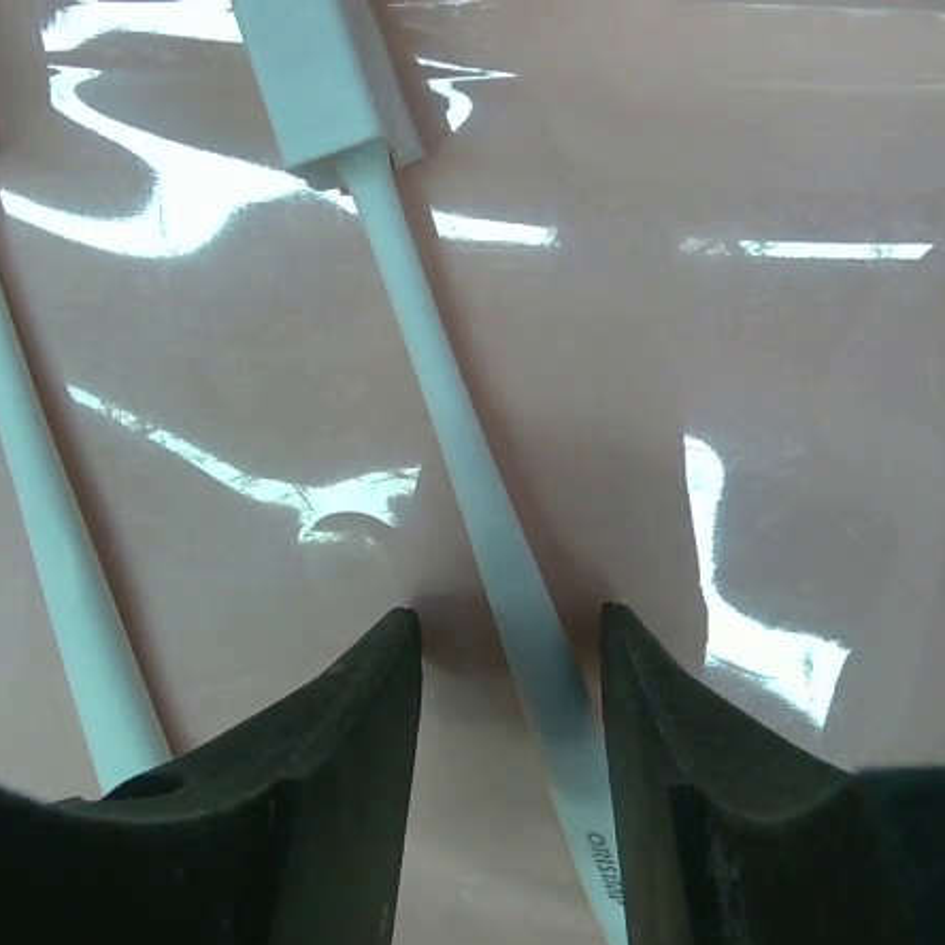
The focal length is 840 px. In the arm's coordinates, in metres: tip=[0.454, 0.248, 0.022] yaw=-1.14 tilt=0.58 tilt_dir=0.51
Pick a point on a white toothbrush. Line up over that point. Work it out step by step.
White toothbrush: pixel (452, 458)
Going straight down, the gripper lands at: (514, 626)
Error right in the picture ≈ -0.009 m
Error up in the picture ≈ 0.031 m
Picture right, in the arm's axes = (cos(yaw), sin(yaw)) = (cos(-1.14), sin(-1.14)) = (0.418, -0.909)
Picture up, in the arm's axes = (-sin(yaw), cos(yaw)) = (0.909, 0.418)
Move = error right × picture right + error up × picture up = -0.009 × (0.418, -0.909) + 0.031 × (0.909, 0.418) = (0.024, 0.021) m
Target = tip + move = (0.454, 0.248) + (0.024, 0.021) = (0.478, 0.269) m
Length of the move = √(0.024² + 0.021²) = 0.032 m
Lined up to begin with (within 0.02 m)? 0.032 ≥ 0.02, so no
